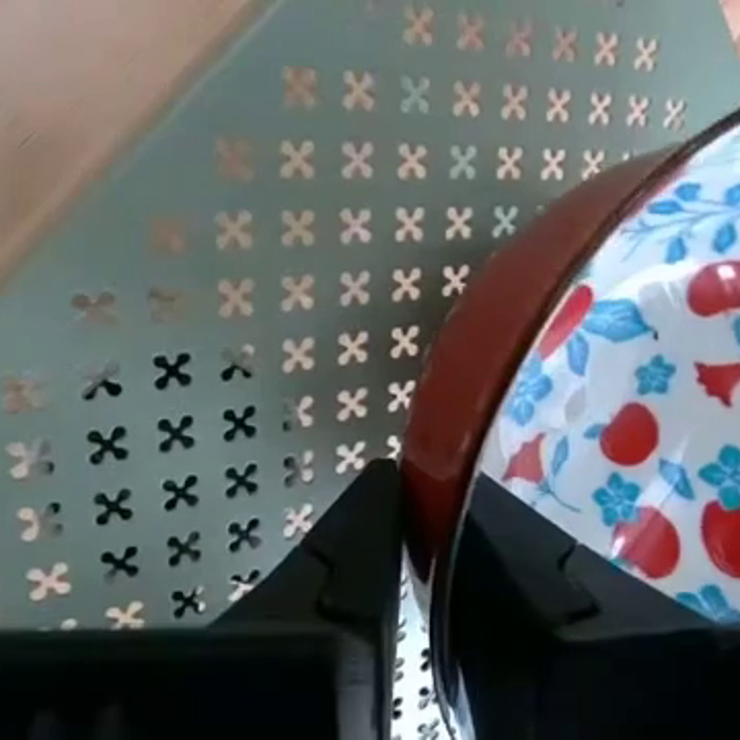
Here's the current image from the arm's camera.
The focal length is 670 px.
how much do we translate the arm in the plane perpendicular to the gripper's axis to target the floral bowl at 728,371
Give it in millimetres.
66 mm right and 7 mm up.
